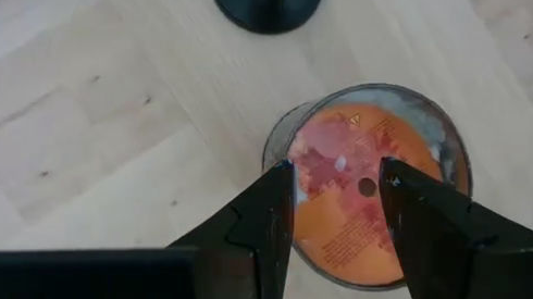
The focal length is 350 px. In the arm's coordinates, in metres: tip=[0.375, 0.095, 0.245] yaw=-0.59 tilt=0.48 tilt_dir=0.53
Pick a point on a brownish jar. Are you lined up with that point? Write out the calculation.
Brownish jar: at (364, 194)
Spot straight below the gripper: (317, 165)
Gap right in the image ≈ 0.017 m
Gap up in the image ≈ -0.011 m
Image right, in the arm's axes = (cos(yaw), sin(yaw)) = (cos(-0.59), sin(-0.59)) = (0.831, -0.556)
Image up, in the arm's axes = (-sin(yaw), cos(yaw)) = (0.556, 0.831)
Move = gap right × image right + gap up × image up = 0.017 × (0.831, -0.556) + (-0.011) × (0.556, 0.831) = (0.008, -0.019) m
Goal = tip + move = (0.375, 0.095) + (0.008, -0.019) = (0.383, 0.076) m
Length of the move = √(0.008² + (-0.019)²) = 0.021 m
Lined up (within 0.02 m)? 0.021 ≥ 0.02, so no
